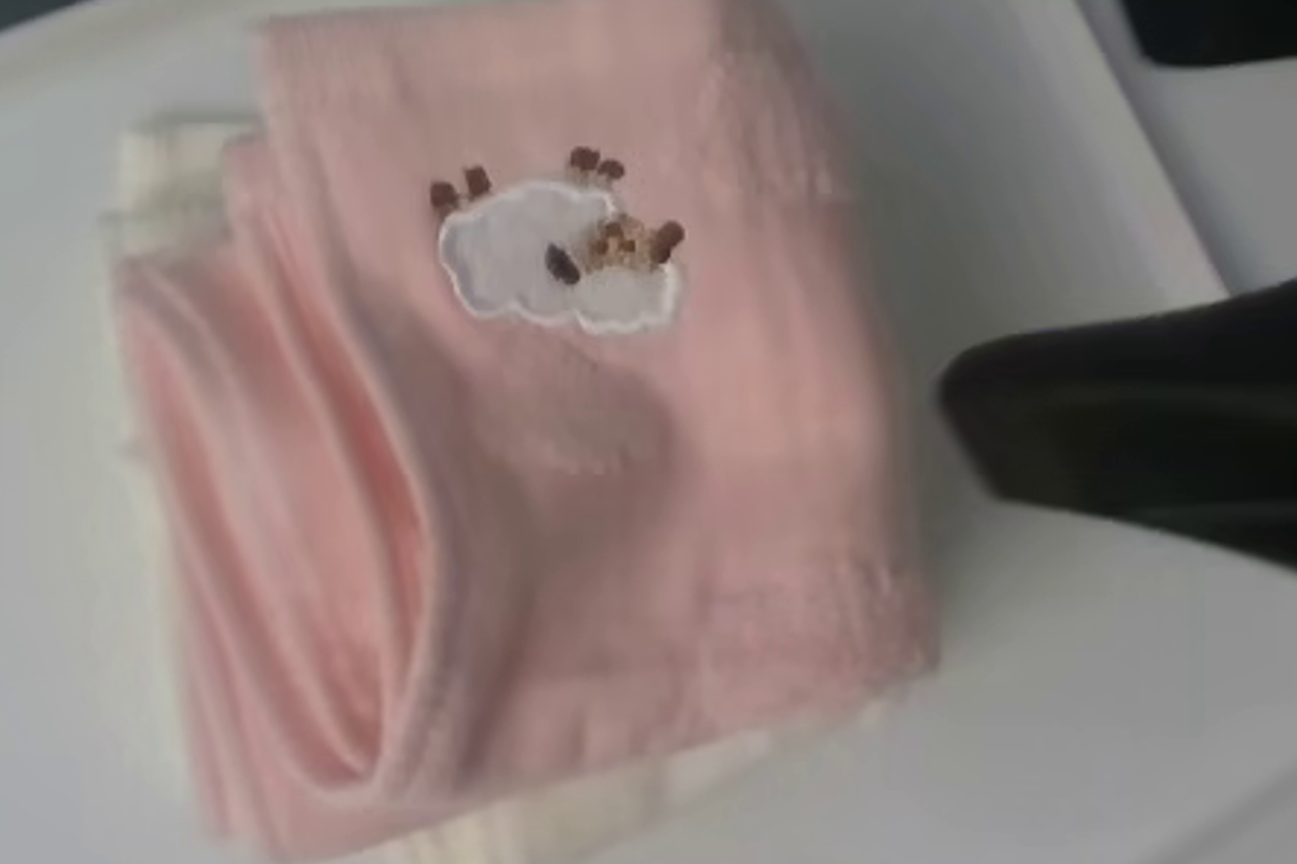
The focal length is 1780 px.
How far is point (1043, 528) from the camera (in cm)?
41.0
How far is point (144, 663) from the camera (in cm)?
35.9
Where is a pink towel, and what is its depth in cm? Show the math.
Location: (528, 461)
Opposite edges: (447, 11), (577, 771)
Span in pixels = √((577 - 447)² + (771 - 11)²) = 771 px
Actual span ≈ 13.4 cm
Depth = focal length · actual span / span in pixels = 1780 · 13.4 / 771 = 30.9 cm
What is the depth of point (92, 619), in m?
0.358
